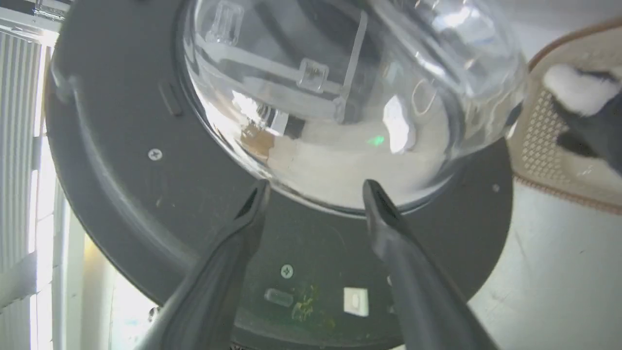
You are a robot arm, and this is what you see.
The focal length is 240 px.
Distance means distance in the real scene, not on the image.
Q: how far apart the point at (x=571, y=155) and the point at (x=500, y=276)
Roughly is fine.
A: about 27 centimetres
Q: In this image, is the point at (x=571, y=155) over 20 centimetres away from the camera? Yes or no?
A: yes
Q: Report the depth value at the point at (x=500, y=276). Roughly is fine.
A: about 48 centimetres
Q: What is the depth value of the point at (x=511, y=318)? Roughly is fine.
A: about 44 centimetres
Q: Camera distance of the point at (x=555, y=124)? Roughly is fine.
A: about 39 centimetres
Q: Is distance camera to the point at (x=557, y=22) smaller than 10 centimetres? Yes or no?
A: no
